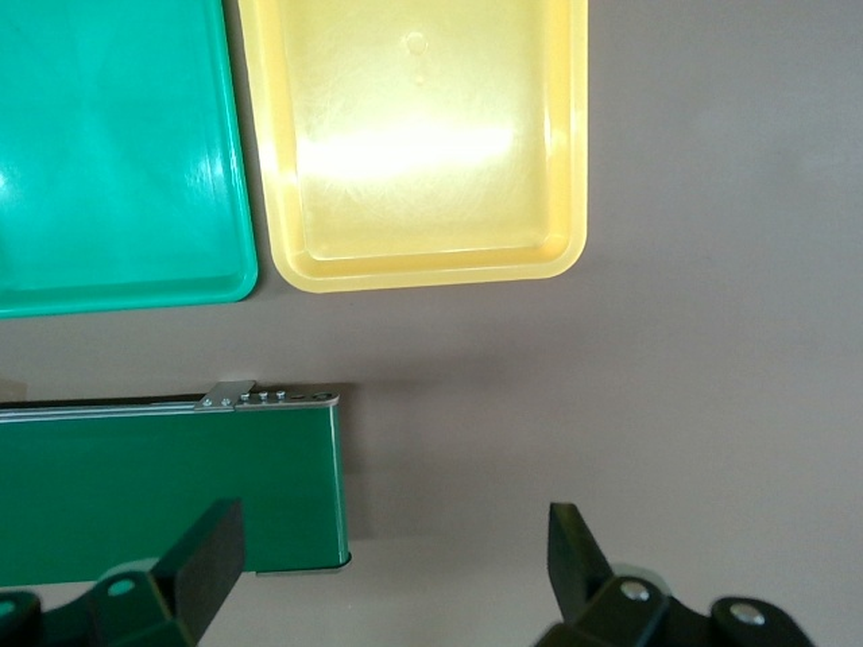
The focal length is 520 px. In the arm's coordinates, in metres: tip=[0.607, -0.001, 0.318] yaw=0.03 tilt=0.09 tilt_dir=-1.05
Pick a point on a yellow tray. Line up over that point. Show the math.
Yellow tray: at (421, 124)
Spot straight below the gripper: (404, 324)
Gap right in the picture: about 0.018 m
Gap up in the picture: about 0.172 m
Picture right, in the arm's axes = (cos(yaw), sin(yaw)) = (cos(0.03), sin(0.03)) = (1.000, 0.030)
Picture up, in the arm's axes = (-sin(yaw), cos(yaw)) = (-0.030, 1.000)
Move = gap right * picture right + gap up * picture up = 0.018 * (1.000, 0.030) + 0.172 * (-0.030, 1.000) = (0.013, 0.173) m
Target = tip + move = (0.607, -0.001) + (0.013, 0.173) = (0.620, 0.172) m
Length of the move = sqrt(0.013^2 + 0.173^2) = 0.173 m
Lined up already (within 0.02 m)? 0.173 >= 0.02, so no
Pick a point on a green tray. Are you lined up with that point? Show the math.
Green tray: at (124, 201)
Spot straight below the gripper: (404, 324)
Gap right in the picture: about -0.236 m
Gap up in the picture: about 0.112 m
Picture right, in the arm's axes = (cos(yaw), sin(yaw)) = (cos(0.03), sin(0.03)) = (1.000, 0.030)
Picture up, in the arm's axes = (-sin(yaw), cos(yaw)) = (-0.030, 1.000)
Move = gap right * picture right + gap up * picture up = -0.236 * (1.000, 0.030) + 0.112 * (-0.030, 1.000) = (-0.239, 0.105) m
Target = tip + move = (0.607, -0.001) + (-0.239, 0.105) = (0.368, 0.104) m
Length of the move = sqrt((-0.239)^2 + 0.105^2) = 0.261 m
Lined up (within 0.02 m)? 0.261 >= 0.02, so no
